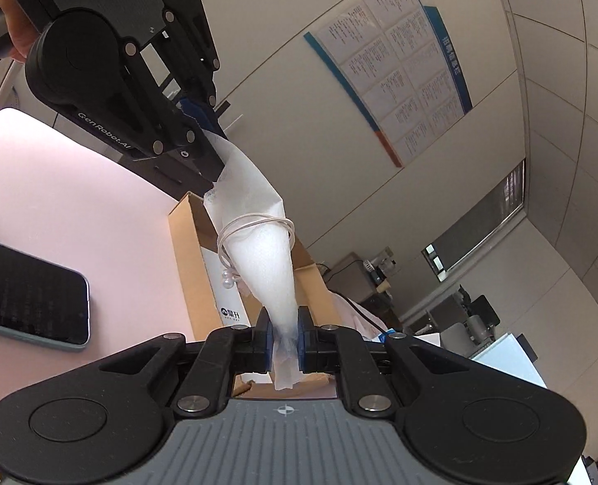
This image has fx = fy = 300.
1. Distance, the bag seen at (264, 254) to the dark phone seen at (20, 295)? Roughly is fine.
19 centimeters
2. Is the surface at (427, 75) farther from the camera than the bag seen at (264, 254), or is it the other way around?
The surface at (427, 75)
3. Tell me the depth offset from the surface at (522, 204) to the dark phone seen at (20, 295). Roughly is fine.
-322 centimeters
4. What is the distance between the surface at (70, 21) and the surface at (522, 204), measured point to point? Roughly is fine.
458 centimeters
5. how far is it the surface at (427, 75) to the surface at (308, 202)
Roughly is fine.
113 centimeters
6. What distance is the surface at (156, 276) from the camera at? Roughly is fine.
32 centimeters
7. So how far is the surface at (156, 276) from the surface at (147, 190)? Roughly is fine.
16 centimeters
